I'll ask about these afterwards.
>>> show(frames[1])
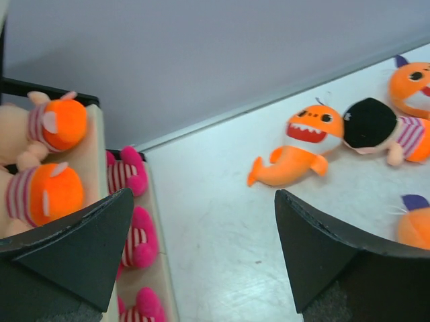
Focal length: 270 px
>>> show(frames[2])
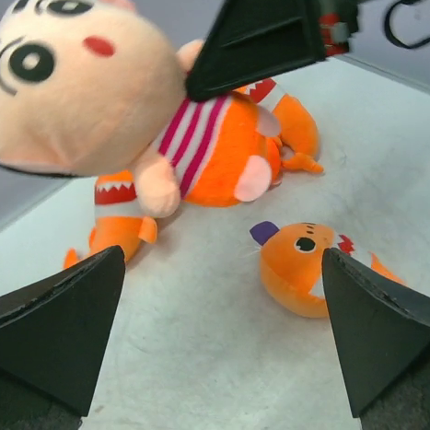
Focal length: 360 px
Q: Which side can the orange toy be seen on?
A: left
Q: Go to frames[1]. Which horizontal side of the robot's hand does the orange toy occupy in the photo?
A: right
